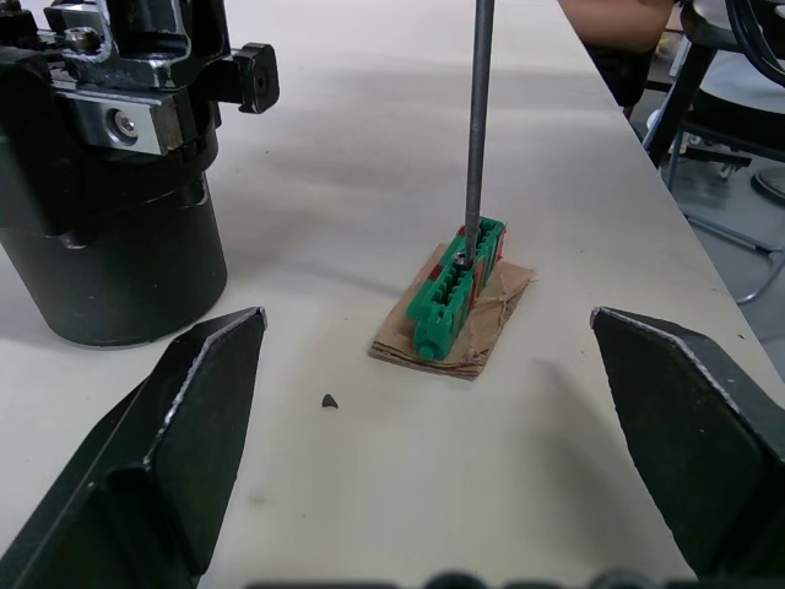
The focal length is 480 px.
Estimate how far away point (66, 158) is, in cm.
8.1
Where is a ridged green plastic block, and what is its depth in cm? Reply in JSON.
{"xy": [439, 307], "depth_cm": 11.3}
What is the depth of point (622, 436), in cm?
10.3
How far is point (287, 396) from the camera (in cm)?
10.8
